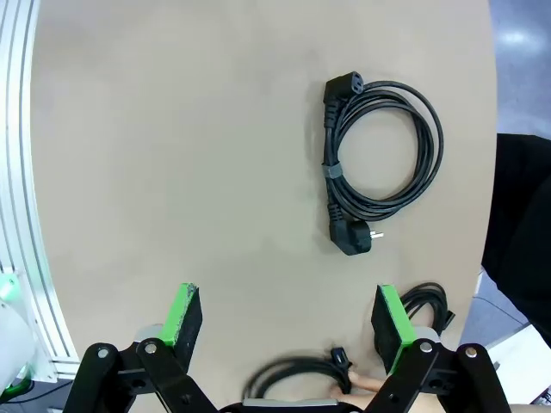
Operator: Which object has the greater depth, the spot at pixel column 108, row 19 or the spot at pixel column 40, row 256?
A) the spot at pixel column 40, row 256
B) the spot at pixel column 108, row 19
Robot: A) the spot at pixel column 40, row 256
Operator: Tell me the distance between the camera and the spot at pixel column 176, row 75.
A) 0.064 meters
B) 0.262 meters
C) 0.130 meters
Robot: B) 0.262 meters
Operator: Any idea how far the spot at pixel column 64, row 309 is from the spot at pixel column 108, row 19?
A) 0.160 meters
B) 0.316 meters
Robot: B) 0.316 meters
